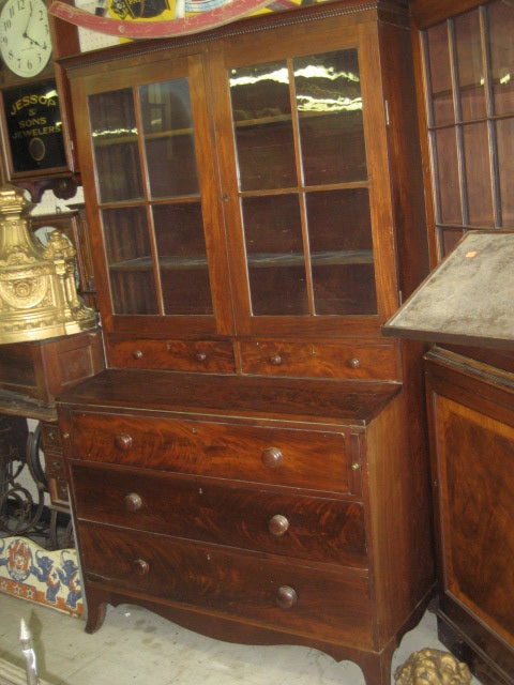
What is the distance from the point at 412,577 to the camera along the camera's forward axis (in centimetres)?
262

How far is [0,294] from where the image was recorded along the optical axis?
305 cm

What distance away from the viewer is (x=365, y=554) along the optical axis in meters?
2.33

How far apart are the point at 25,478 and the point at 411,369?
93.6 inches

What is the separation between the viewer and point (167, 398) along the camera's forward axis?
8.66 feet

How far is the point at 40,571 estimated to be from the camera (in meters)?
3.11

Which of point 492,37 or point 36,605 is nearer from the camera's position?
point 492,37

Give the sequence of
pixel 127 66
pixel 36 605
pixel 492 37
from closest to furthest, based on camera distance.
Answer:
pixel 492 37 < pixel 127 66 < pixel 36 605

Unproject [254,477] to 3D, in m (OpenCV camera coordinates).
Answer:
(-0.01, 0.43, 2.46)

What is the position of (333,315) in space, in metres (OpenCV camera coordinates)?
(0.25, -0.09, 2.55)

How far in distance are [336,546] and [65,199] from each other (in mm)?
2045

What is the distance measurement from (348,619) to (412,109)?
162 centimetres

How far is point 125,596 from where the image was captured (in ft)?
9.47

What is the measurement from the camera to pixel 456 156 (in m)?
2.50

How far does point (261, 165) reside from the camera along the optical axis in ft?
8.43

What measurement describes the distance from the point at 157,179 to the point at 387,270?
89cm

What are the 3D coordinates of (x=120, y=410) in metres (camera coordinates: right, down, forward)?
(-0.47, 0.23, 2.68)

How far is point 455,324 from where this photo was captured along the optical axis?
194cm

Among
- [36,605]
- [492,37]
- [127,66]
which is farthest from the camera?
[36,605]

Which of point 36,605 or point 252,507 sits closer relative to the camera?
point 252,507

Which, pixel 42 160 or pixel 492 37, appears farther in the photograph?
pixel 42 160

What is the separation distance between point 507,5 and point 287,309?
1118 millimetres

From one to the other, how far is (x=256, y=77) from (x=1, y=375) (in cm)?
165
